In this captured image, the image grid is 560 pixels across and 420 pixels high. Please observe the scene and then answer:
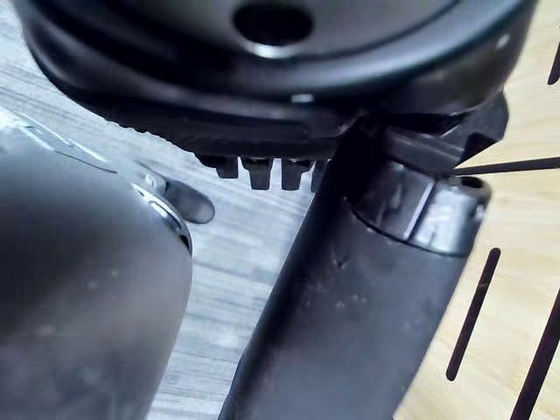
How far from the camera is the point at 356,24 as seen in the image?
0.04 metres

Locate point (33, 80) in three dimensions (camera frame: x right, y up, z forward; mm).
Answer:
(-498, 277, 497)

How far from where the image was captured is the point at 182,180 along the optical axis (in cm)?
56.7

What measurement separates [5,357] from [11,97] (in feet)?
2.29

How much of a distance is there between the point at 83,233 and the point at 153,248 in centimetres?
2.7

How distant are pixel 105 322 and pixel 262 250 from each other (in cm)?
53.9

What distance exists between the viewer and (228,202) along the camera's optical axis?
0.59 meters

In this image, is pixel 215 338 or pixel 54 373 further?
pixel 215 338

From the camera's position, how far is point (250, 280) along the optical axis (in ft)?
2.07

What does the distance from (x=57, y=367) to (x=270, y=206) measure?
21.61 inches

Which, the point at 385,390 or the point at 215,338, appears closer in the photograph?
the point at 385,390

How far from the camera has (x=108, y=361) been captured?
0.09 meters

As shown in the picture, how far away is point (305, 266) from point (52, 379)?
0.247ft

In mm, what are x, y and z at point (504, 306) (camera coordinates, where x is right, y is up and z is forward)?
(288, -112, 358)

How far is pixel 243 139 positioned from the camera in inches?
2.42

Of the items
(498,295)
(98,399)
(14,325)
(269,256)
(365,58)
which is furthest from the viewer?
(269,256)

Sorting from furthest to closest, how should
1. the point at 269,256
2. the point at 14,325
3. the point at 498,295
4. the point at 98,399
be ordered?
the point at 269,256
the point at 498,295
the point at 98,399
the point at 14,325

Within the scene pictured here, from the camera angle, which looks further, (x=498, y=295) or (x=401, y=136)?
(x=498, y=295)

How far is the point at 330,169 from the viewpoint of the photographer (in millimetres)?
62

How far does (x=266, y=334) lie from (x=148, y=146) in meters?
0.60

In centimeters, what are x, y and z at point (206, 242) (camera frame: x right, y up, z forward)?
(-19.5, -4.3, 59.6)

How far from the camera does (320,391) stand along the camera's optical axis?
0.06 m

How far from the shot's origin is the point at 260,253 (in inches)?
24.62
